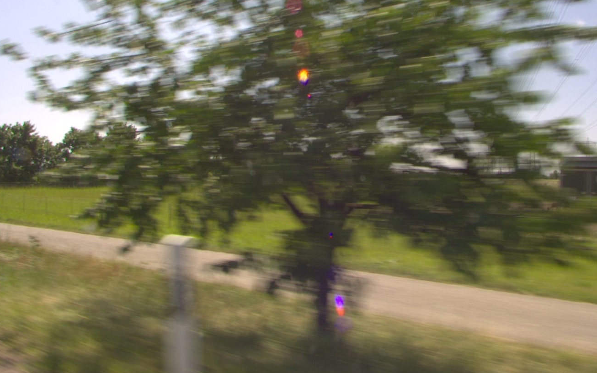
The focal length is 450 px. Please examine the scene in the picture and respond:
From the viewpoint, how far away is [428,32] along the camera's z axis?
3.32m

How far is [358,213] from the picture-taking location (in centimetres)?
507

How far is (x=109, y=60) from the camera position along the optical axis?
16.1 ft

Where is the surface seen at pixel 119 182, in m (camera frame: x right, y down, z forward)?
(-2.00, -0.05, 5.12)

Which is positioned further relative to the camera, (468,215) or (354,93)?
(354,93)

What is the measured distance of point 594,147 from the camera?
4.90 m

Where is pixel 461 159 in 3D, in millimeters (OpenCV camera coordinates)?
(1968, -314, 5328)

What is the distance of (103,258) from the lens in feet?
38.7

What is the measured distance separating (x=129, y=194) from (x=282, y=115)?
259 centimetres

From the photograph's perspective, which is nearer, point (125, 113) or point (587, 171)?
point (125, 113)

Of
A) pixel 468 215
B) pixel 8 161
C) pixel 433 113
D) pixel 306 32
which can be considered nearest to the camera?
pixel 433 113

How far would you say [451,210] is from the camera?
185 inches

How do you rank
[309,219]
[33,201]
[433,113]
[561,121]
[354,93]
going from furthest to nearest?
[33,201]
[561,121]
[309,219]
[354,93]
[433,113]

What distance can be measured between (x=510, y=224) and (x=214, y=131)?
294 cm

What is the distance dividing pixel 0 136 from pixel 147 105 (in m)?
58.6

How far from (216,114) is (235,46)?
2.48 feet

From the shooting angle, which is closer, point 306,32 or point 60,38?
point 306,32

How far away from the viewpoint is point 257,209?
4632 millimetres

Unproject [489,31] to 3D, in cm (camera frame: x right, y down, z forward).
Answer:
(139, -109, 316)

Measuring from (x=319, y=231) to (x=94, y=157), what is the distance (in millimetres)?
3323

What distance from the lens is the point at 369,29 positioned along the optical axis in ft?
11.4

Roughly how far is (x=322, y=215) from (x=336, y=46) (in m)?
1.49

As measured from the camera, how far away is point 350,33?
144 inches
